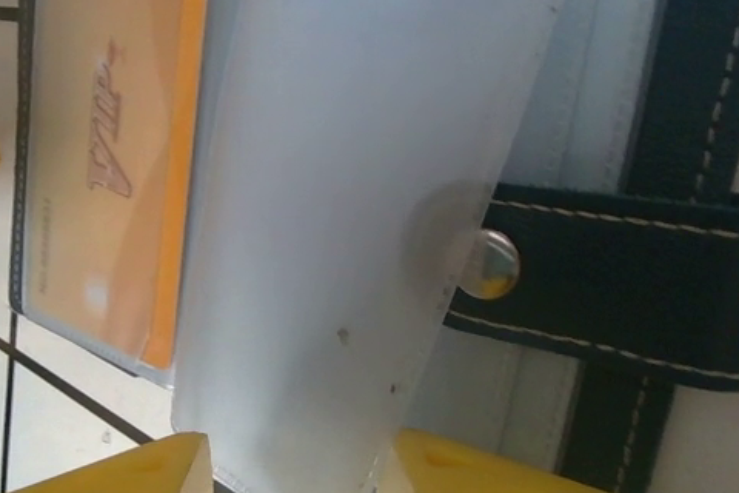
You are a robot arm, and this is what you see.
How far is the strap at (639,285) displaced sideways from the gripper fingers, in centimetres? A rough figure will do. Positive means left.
-4
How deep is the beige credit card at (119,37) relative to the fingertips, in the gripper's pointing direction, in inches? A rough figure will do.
3
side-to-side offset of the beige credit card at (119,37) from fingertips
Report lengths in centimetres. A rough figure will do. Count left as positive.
4
